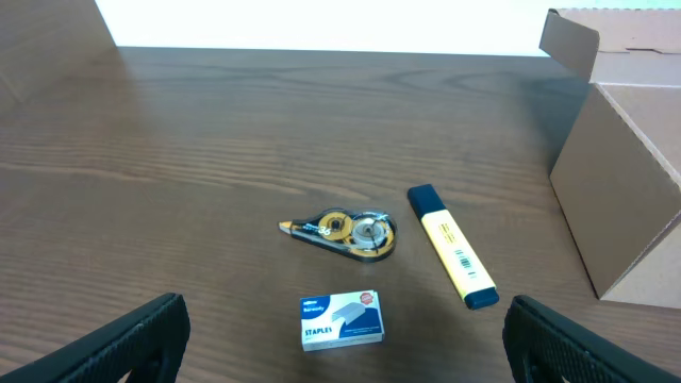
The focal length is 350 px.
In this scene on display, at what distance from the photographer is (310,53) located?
0.577 m

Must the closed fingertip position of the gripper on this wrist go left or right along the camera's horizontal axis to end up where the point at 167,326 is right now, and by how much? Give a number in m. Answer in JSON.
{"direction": "left", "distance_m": 0.043}

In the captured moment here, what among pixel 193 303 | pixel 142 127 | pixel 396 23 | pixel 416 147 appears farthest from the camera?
pixel 396 23

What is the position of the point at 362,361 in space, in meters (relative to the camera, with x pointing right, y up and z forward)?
(0.012, -0.107, 0.218)

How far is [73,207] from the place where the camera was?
12.92 inches

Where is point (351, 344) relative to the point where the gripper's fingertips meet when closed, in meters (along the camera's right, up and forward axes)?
(0.006, -0.064, 0.127)

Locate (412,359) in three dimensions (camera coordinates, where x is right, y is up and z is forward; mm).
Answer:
(43, -106, 218)

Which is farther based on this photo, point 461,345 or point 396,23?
point 396,23

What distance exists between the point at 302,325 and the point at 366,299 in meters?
0.045

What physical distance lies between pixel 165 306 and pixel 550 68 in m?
0.593

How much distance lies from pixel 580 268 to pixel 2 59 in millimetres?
699

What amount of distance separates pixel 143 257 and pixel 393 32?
477mm

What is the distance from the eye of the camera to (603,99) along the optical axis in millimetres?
251

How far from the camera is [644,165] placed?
0.205 metres

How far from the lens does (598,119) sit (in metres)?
0.257

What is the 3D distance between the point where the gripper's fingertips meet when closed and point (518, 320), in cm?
4.7

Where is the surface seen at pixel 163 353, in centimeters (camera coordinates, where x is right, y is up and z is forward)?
(-4.4, -4.0, 8.4)

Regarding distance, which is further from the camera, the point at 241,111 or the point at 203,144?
the point at 241,111

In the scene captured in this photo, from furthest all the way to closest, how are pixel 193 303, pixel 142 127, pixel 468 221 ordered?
1. pixel 142 127
2. pixel 468 221
3. pixel 193 303

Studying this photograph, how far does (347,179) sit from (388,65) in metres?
0.274

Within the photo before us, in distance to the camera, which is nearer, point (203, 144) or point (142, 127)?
point (203, 144)

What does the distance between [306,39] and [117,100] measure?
0.303 meters

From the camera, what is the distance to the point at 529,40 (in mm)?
532

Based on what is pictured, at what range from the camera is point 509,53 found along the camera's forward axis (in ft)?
1.800

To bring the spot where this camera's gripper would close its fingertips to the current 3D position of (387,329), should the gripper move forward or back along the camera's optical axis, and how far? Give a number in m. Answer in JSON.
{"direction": "forward", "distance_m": 0.137}

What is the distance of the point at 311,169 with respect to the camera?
0.358m

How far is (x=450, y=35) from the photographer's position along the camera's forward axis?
54.3cm
